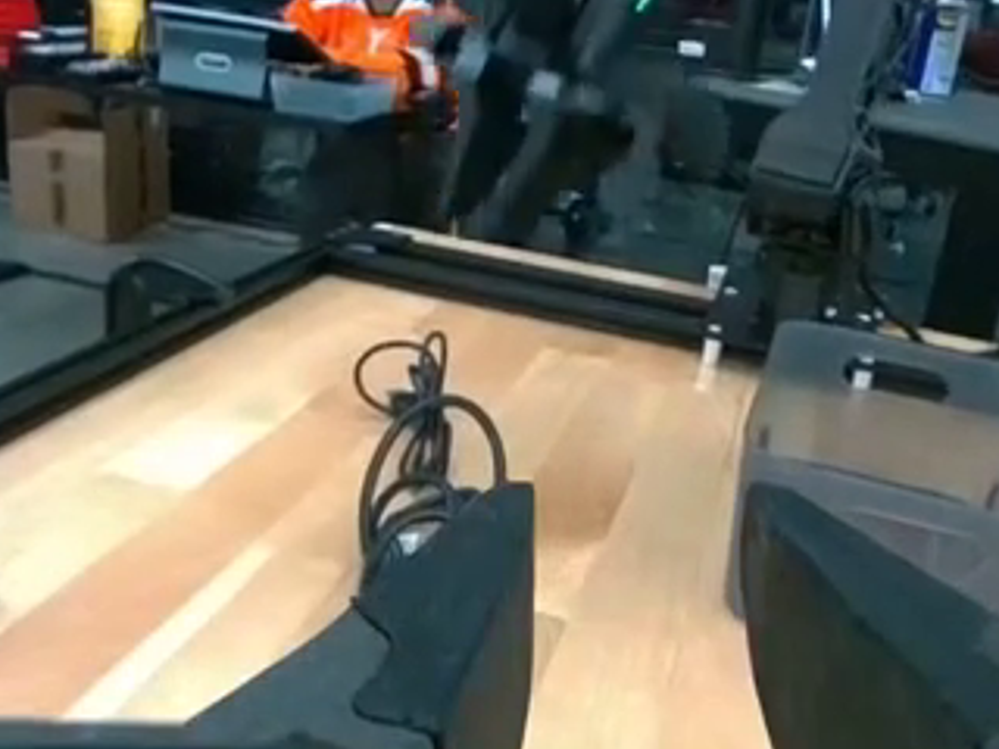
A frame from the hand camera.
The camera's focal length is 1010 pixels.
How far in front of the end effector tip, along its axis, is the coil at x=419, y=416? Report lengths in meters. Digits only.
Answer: 0.380
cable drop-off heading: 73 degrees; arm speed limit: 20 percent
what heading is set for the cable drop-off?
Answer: the cable drop-off heading is 73 degrees.
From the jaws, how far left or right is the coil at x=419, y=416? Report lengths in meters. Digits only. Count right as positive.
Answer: -0.074
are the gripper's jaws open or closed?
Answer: the gripper is open, with a clear gap between its fingers.
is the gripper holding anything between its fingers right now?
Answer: no, there's nothing held between its fingers.
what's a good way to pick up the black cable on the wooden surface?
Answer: grip the bundled middle, avoid snagging loops
